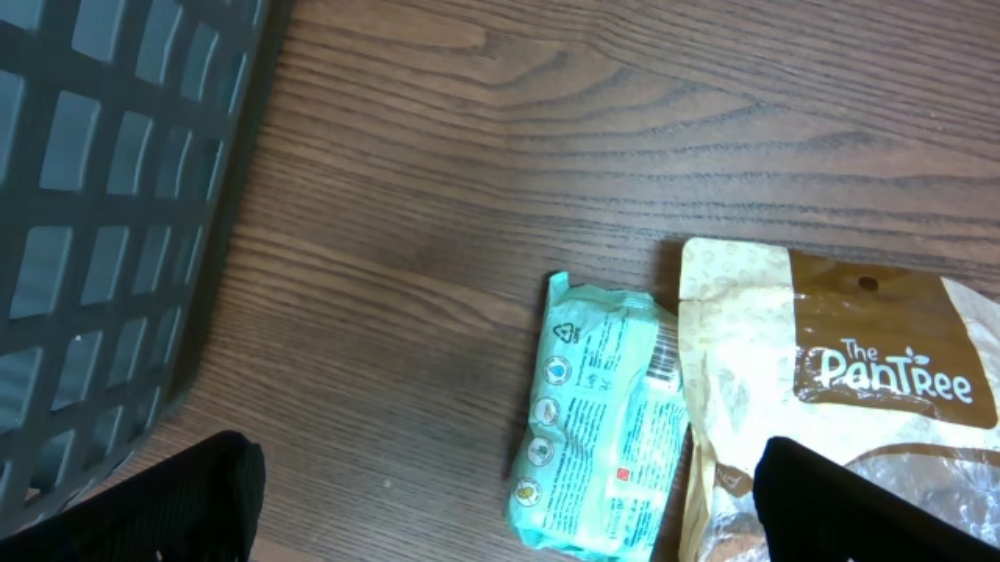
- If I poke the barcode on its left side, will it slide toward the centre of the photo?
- no
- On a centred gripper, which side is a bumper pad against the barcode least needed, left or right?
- left
